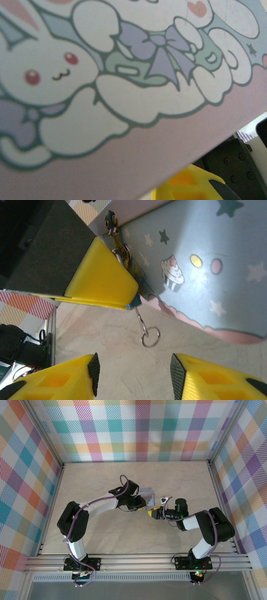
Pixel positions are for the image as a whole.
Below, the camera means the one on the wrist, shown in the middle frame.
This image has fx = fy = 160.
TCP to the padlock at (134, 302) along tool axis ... 25 mm
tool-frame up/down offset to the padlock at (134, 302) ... up: 25 mm
